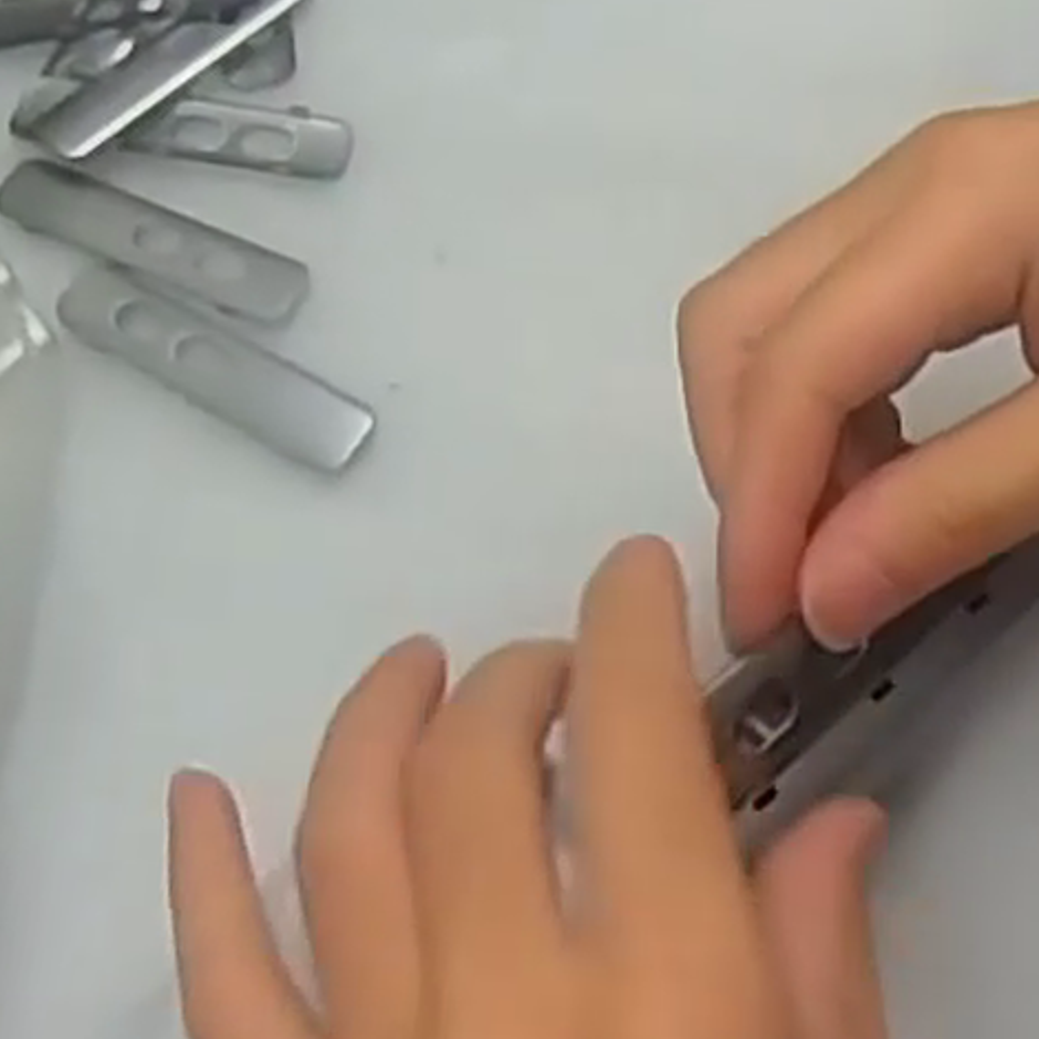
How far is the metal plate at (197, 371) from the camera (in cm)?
36.1
